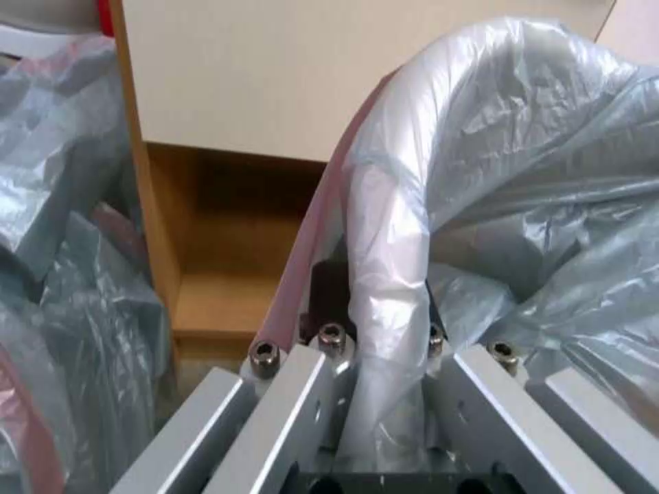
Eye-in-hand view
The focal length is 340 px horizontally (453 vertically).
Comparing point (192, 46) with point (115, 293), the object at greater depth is point (115, 293).
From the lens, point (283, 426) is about 2.8 inches away.
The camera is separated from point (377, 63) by 10.2 inches.
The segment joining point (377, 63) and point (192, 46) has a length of 5.4 inches.
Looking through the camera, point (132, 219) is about 18.5 inches away.
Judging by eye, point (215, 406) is 3.1 inches from the camera.
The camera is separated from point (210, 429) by 2.9 inches.
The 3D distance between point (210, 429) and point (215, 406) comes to 0.2 inches.
